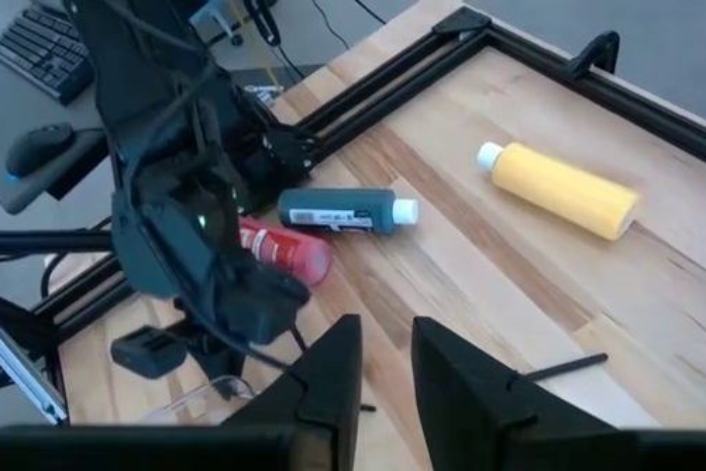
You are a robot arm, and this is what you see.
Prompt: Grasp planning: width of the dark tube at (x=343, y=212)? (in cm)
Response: Approx. 4.7 cm.

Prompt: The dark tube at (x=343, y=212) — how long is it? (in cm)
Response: Approx. 16.5 cm.

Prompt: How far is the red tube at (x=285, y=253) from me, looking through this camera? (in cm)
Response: Approx. 51.1 cm.

